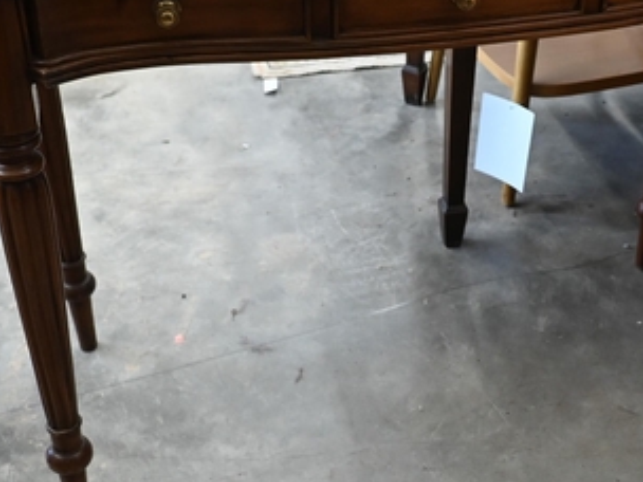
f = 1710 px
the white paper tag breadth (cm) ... 9
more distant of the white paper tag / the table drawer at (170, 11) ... white paper tag
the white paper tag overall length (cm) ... 16
